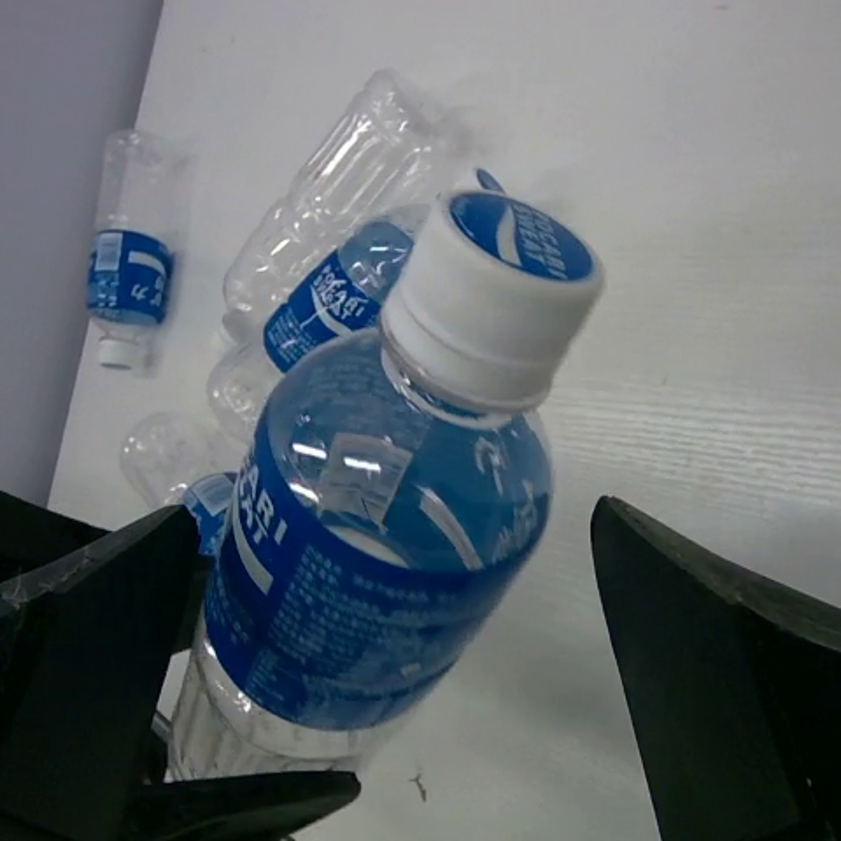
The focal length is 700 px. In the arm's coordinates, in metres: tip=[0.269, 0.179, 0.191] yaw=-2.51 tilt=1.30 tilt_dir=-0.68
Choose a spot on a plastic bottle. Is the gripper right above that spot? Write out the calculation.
Plastic bottle: at (361, 508)
Going straight down, the gripper lands at: (392, 515)
Offset right in the image ~ 0.027 m, ignoring height (the point only appears left of the landing spot because of the viewpoint)
Offset up in the image ~ -0.007 m
Image right, in the arm's axes = (cos(yaw), sin(yaw)) = (cos(-2.51), sin(-2.51)) = (-0.807, -0.590)
Image up, in the arm's axes = (-sin(yaw), cos(yaw)) = (0.590, -0.807)
Move = offset right * image right + offset up * image up = 0.027 * (-0.807, -0.590) + (-0.007) * (0.590, -0.807) = (-0.026, -0.010) m
Goal = tip + move = (0.269, 0.179) + (-0.026, -0.010) = (0.243, 0.169) m
Distance to move = sqrt((-0.026)**2 + (-0.010)**2) = 0.028 m
Lined up (within 0.02 m)? 0.028 >= 0.02, so no
